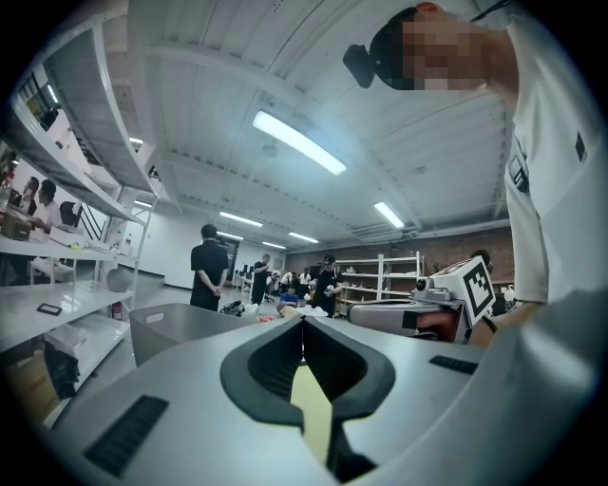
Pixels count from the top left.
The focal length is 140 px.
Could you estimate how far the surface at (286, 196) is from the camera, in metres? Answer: 3.32 metres
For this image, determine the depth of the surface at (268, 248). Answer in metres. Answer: 5.83 metres
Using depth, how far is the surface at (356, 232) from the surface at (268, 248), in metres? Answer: 3.49 metres
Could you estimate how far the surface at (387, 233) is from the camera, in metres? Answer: 3.91 metres
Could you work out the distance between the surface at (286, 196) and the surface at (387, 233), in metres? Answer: 3.08 metres
